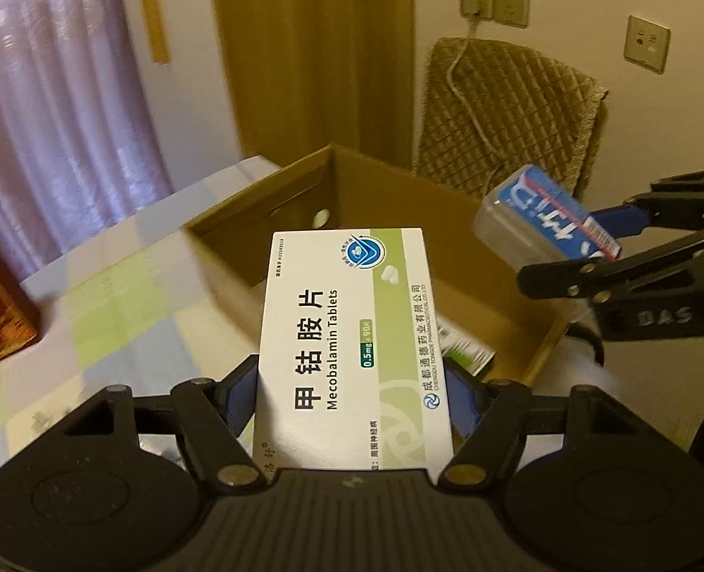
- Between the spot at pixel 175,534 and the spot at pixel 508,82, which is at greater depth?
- The spot at pixel 508,82
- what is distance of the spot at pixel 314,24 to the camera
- 25.1 inches
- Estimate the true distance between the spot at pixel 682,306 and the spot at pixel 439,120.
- 33.1 inches
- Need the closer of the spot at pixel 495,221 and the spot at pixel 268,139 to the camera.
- The spot at pixel 495,221
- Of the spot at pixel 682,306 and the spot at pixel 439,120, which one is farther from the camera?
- The spot at pixel 439,120
